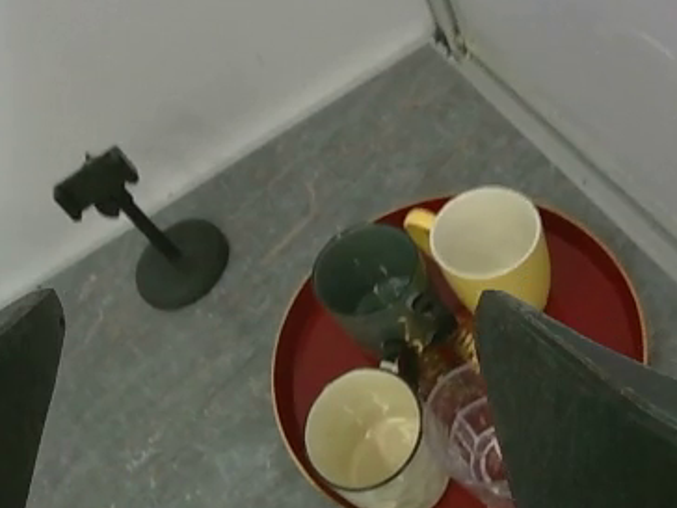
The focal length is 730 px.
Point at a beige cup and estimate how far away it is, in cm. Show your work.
Pixel: (484, 239)
Edge pixels: (442, 270), (543, 237)
Span in pixels = √((543 - 442)² + (270 - 237)²) = 106 px
Actual span ≈ 7.4 cm
Distance = focal length · actual span / span in pixels = 730 · 7.4 / 106 = 51.0 cm
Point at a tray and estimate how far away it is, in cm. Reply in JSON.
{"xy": [596, 302], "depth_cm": 56.5}
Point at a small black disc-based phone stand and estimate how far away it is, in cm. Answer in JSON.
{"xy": [181, 265], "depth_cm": 79.2}
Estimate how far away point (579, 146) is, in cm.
68.2
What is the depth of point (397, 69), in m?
0.853
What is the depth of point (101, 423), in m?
0.723
